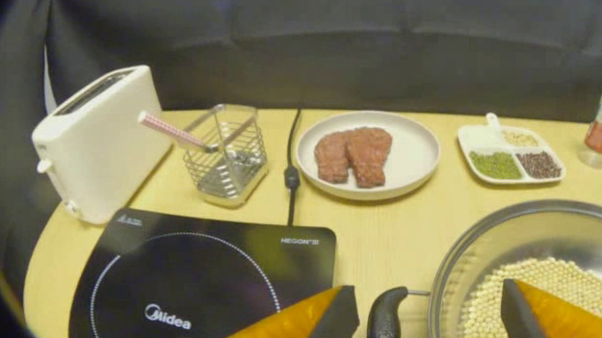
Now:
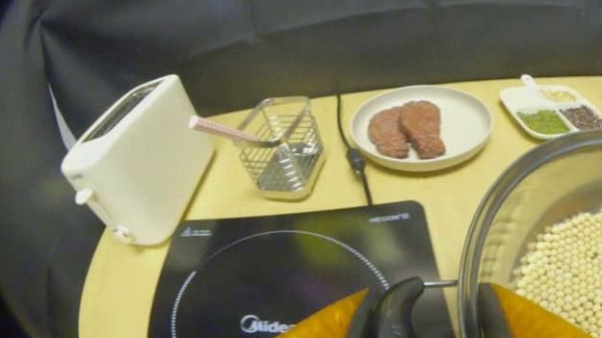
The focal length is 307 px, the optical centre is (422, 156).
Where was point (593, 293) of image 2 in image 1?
hidden
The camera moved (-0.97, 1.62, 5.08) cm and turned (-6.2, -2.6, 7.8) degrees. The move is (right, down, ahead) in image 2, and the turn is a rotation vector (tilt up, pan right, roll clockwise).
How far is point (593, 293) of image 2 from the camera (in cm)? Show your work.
Match in image 1: hidden, so can't triangulate
Estimated depth ≈ 17.2 cm
